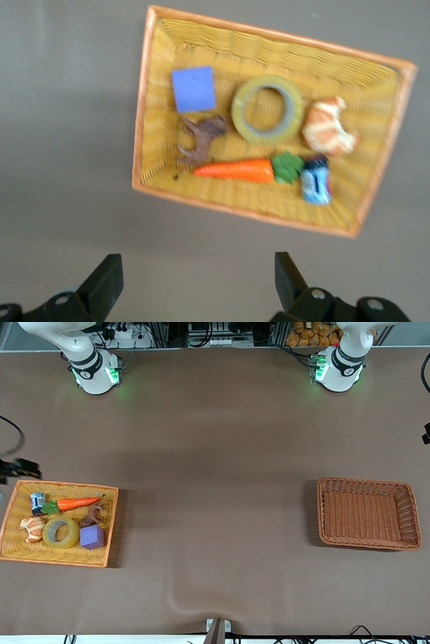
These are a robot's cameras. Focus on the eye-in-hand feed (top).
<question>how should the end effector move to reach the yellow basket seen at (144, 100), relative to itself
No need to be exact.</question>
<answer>left by 10 cm, up by 13 cm and forward by 25 cm</answer>
